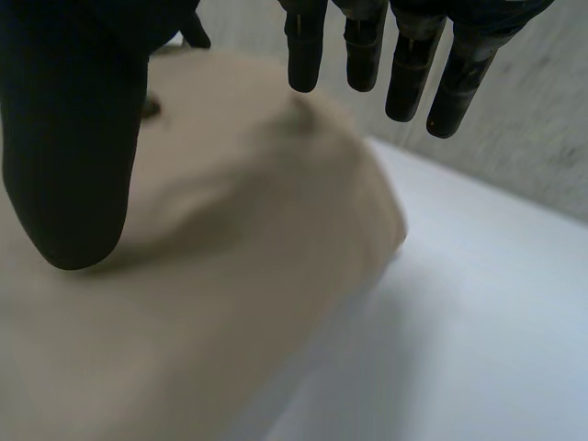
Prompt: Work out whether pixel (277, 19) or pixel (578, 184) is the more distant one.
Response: pixel (277, 19)

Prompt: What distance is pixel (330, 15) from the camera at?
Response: around 0.598 m

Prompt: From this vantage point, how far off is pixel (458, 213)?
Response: around 0.447 m

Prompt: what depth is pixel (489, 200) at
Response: around 0.478 m

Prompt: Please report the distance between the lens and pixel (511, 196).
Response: around 0.495 m

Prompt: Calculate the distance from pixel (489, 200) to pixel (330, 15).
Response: around 0.390 m

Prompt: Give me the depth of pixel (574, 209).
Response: around 0.459 m

